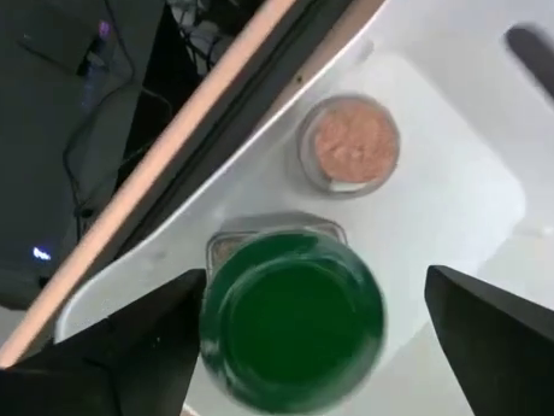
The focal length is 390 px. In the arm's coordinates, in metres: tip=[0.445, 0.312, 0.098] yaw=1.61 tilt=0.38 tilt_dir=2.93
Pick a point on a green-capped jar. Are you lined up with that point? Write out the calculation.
Green-capped jar: at (293, 322)
Where the gripper would land: (313, 279)
Gap right in the image ≈ -0.008 m
Gap up in the image ≈ -0.006 m
Image right, in the arm's axes = (cos(yaw), sin(yaw)) = (cos(1.61), sin(1.61)) = (-0.039, 0.999)
Image up, in the arm's axes = (-sin(yaw), cos(yaw)) = (-0.999, -0.039)
Move = gap right * image right + gap up * image up = -0.008 * (-0.039, 0.999) + (-0.006) * (-0.999, -0.039) = (0.006, -0.008) m
New position = tip + move = (0.445, 0.312) + (0.006, -0.008) = (0.451, 0.304) m
Distance to move = sqrt(0.006^2 + (-0.008)^2) = 0.010 m
Lined up (within 0.02 m)? 0.010 < 0.02, so yes
